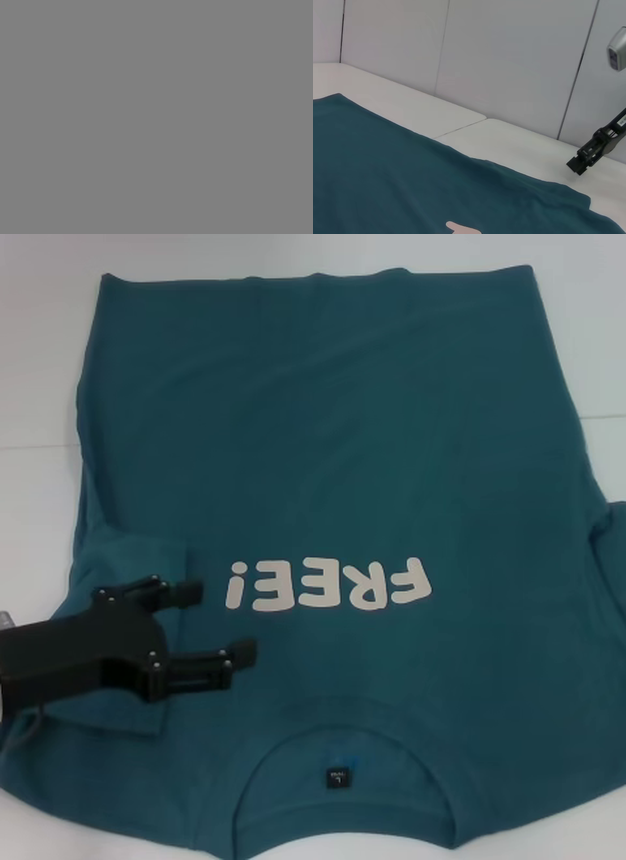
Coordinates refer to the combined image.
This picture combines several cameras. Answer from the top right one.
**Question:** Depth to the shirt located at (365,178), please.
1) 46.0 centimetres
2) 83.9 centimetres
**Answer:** 1

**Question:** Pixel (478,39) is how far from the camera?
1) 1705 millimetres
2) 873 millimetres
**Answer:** 2

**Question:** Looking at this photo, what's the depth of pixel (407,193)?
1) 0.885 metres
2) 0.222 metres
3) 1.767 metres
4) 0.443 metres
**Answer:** 4

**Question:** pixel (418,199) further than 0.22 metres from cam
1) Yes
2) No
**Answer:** 1

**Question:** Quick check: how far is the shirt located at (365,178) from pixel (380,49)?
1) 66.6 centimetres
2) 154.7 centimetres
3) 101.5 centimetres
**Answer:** 1

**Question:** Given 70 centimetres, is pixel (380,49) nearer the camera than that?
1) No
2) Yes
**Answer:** 1

